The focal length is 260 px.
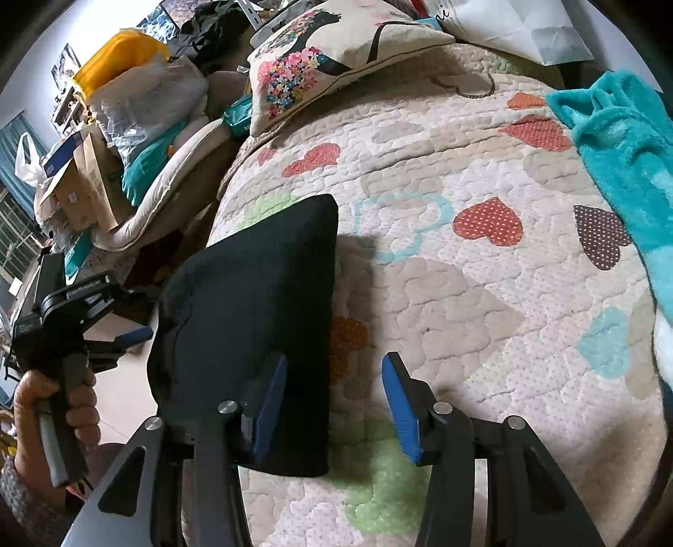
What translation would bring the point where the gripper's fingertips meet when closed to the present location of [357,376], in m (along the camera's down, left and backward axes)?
(0.023, -0.016, -0.042)

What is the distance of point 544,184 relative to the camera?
17.5cm

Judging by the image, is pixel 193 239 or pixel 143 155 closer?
pixel 143 155

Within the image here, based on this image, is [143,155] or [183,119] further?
[183,119]

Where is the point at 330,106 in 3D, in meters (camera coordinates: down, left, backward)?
(-0.323, 0.003, -0.372)

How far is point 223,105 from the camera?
0.606 m

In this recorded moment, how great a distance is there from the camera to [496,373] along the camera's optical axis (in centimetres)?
13.4

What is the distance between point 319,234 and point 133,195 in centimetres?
65.4

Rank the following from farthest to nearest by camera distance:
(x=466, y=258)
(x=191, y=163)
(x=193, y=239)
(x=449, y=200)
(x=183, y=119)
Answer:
(x=193, y=239) > (x=183, y=119) > (x=191, y=163) > (x=449, y=200) > (x=466, y=258)

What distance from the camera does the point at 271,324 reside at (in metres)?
0.147

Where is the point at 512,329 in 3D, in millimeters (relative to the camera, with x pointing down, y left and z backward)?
(27, -121, -143)

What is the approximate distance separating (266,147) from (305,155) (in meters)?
0.117

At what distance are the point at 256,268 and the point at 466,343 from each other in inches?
5.91

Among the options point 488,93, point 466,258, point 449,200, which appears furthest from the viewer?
point 488,93

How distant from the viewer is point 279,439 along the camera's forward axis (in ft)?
0.384

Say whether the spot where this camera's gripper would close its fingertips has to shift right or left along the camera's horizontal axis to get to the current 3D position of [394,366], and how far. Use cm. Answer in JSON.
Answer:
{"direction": "right", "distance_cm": 2.5}

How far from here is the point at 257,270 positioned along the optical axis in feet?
0.558

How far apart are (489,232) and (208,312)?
0.232 metres

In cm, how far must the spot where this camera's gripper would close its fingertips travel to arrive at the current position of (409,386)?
4.8

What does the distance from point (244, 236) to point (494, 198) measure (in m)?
0.224

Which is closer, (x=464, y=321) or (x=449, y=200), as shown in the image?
(x=464, y=321)

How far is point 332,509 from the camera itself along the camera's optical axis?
0.121 metres

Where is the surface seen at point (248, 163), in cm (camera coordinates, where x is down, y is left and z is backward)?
(-24.2, 16.0, -43.4)

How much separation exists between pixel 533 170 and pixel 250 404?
12.07 inches

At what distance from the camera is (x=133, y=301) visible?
0.208 metres

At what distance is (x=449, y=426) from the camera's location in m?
0.066

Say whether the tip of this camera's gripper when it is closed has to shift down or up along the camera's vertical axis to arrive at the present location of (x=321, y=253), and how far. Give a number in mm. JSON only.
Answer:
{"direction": "up", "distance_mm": 62}
